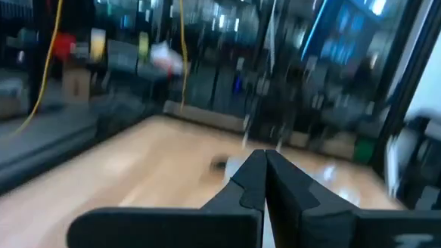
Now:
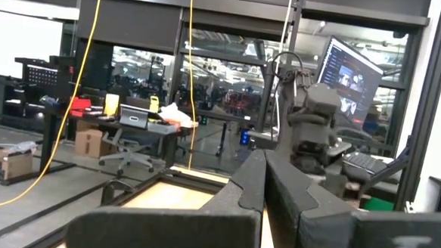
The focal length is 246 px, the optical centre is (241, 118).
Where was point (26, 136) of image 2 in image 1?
[10, 73]
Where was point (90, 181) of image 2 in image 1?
[81, 123]
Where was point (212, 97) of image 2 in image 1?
[205, 39]
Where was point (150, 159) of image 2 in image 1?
[143, 100]
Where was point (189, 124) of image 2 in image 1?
[180, 66]
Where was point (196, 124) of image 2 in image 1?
[187, 67]
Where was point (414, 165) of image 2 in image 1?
[400, 109]
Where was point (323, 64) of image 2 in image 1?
[321, 7]
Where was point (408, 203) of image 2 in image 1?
[388, 144]
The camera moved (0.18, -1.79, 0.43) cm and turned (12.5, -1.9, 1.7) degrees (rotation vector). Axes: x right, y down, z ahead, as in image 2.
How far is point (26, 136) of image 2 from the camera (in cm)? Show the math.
In image 1: (10, 73)
Lens distortion: small
With the camera's turn undone = (10, 73) rotated by (-12.5, 1.9, -1.7) degrees = (27, 134)
Shift in y = 134 - 136 = -2 px, too small to triangulate
Depth ≈ 315.0 cm
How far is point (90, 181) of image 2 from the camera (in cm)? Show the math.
In image 1: (81, 123)
Lens distortion: small
With the camera's turn undone = (81, 123) rotated by (-12.5, 1.9, -1.7) degrees = (89, 182)
Shift in x = 89 - 90 = -1 px, too small to triangulate
Depth ≈ 250.3 cm
